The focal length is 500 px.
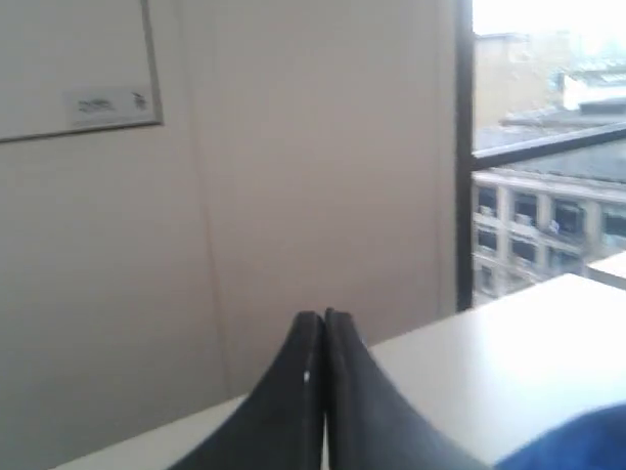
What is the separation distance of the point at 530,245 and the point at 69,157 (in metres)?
1.619

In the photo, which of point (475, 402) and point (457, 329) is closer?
point (475, 402)

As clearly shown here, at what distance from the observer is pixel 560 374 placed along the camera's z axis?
0.677 metres

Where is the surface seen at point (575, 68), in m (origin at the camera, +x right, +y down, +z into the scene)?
(0.834, -0.531, 1.592)

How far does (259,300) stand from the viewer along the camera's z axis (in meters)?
0.937

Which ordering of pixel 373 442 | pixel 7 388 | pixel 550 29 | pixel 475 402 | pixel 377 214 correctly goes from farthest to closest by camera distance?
pixel 550 29 > pixel 377 214 > pixel 7 388 > pixel 475 402 > pixel 373 442

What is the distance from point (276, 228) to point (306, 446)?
854 mm

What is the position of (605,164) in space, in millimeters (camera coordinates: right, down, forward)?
(1034, -251, 1785)

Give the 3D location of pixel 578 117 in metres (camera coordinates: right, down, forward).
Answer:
(0.872, -0.387, 1.650)

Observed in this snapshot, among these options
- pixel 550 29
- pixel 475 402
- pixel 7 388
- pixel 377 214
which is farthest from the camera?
pixel 550 29

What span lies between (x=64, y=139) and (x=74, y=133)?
15mm

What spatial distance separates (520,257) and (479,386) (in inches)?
52.35

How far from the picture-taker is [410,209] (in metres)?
1.077

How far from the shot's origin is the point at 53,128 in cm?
72.1

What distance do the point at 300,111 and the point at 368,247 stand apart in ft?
1.047

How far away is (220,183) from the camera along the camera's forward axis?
33.47 inches

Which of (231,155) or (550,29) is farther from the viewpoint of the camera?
(550,29)

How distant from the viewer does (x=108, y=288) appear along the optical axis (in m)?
0.811

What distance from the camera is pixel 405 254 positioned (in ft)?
3.599

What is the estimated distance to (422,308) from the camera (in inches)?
45.75

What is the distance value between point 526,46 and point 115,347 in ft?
4.443

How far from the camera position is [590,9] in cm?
155.8
